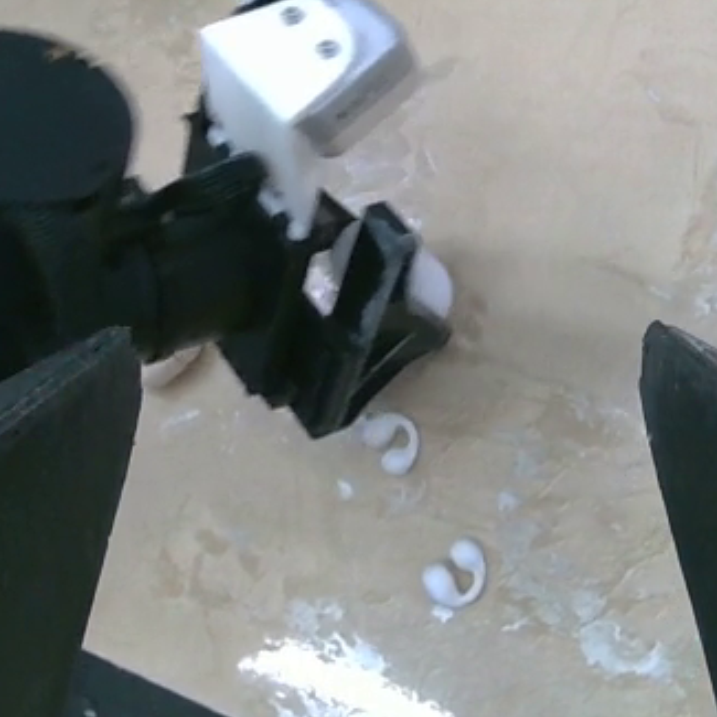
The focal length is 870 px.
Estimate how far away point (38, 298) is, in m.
0.222
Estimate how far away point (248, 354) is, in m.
0.321
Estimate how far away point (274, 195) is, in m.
0.291
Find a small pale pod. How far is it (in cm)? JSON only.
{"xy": [437, 579], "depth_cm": 36.5}
